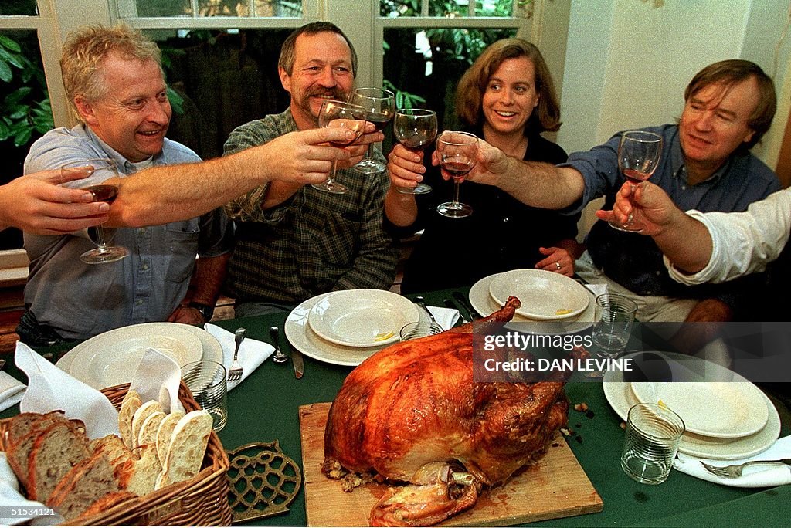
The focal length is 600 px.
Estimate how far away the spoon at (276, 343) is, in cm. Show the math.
Opposite edges: (276, 326), (281, 364)
Actual span across the line of sight ~ 9.7 cm
Apparent span = sqrt((281 - 276)**2 + (364 - 326)**2) = 38 px
Distance from the camera = focal length * actual span / apparent span = 600 * 9.7 / 38 = 153.2 cm
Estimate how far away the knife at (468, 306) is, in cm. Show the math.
Opposite edges: (455, 291), (477, 319)
Actual span across the line of sight ~ 10.4 cm
Apparent span = sqrt((477 - 455)**2 + (319 - 291)**2) = 36 px
Distance from the camera = focal length * actual span / apparent span = 600 * 10.4 / 36 = 173.3 cm
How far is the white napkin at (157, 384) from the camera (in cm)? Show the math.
Opposite edges: (163, 353), (164, 411)
Actual span across the line of sight ~ 9.7 cm
Apparent span = sqrt((164 - 163)**2 + (411 - 353)**2) = 58 px
Distance from the camera = focal length * actual span / apparent span = 600 * 9.7 / 58 = 100.3 cm
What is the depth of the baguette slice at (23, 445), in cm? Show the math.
Opposite edges: (61, 413), (20, 484)
Actual span across the line of sight ~ 12.2 cm
Apparent span = sqrt((61 - 20)**2 + (484 - 413)**2) = 82 px
Distance from the camera = focal length * actual span / apparent span = 600 * 12.2 / 82 = 89.3 cm
